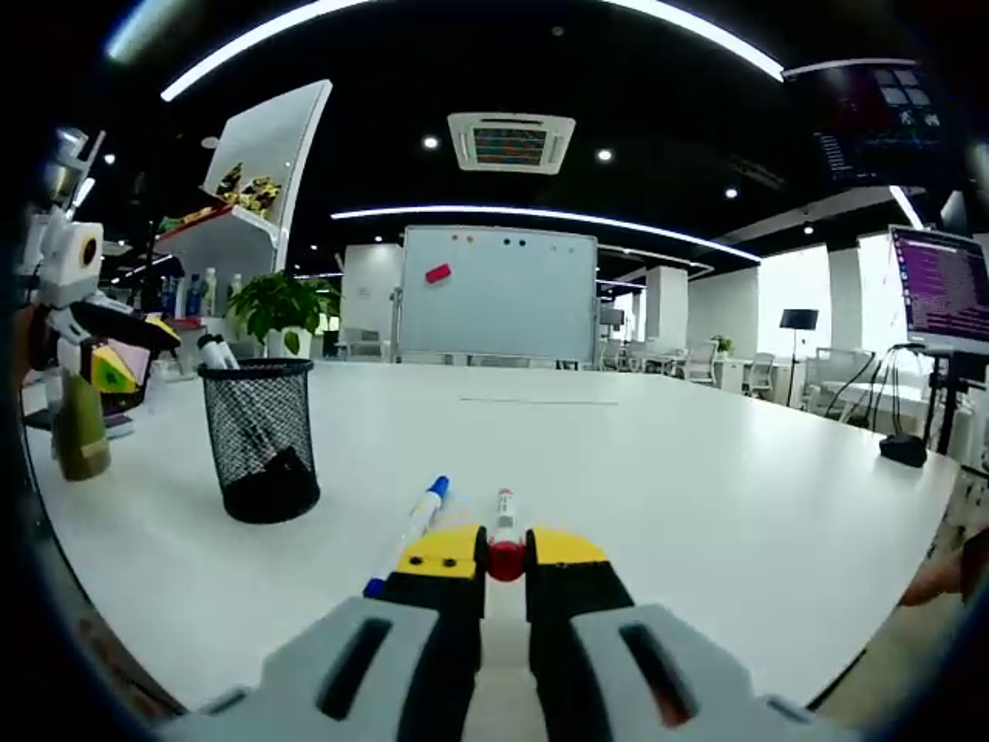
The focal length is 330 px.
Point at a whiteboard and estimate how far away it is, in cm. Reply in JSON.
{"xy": [498, 297], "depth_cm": 140.2}
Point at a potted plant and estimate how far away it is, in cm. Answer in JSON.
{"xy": [275, 309], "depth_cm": 72.8}
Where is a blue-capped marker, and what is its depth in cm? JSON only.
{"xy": [419, 513], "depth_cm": 17.1}
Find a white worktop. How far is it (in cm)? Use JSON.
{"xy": [696, 495], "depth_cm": 21.9}
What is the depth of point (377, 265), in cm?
493.0
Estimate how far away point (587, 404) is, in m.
0.573
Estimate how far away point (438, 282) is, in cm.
137.8
